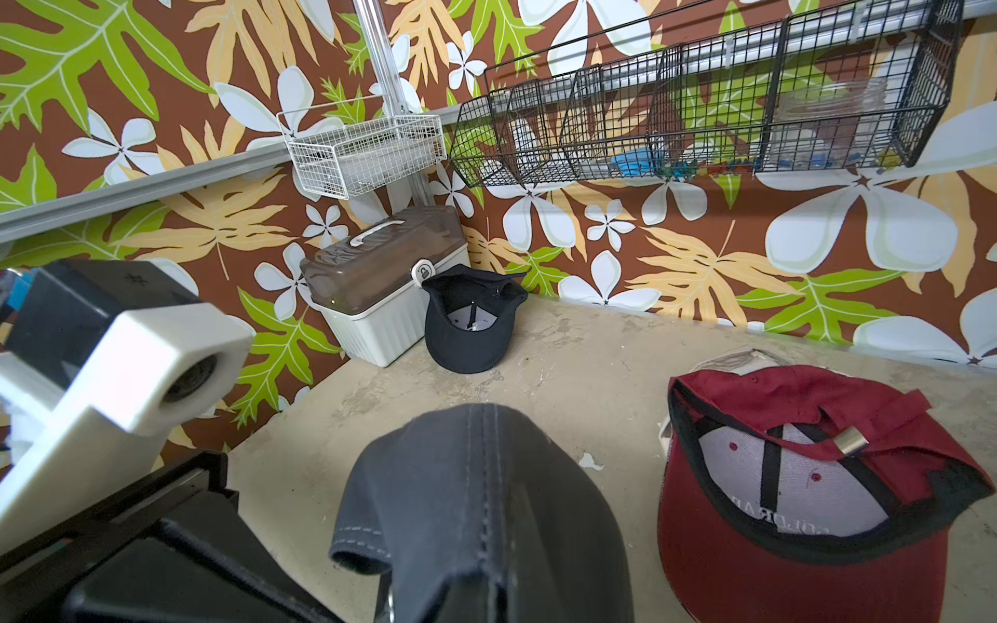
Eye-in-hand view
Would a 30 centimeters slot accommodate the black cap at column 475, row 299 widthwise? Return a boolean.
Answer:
True
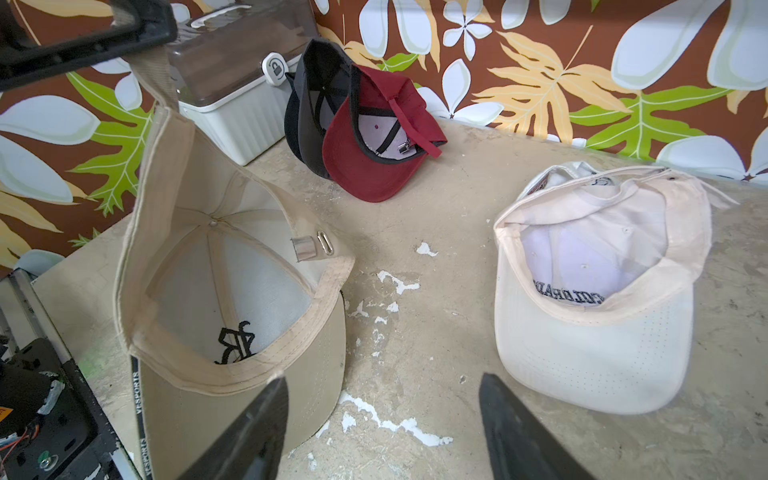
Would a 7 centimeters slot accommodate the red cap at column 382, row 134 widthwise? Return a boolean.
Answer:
False
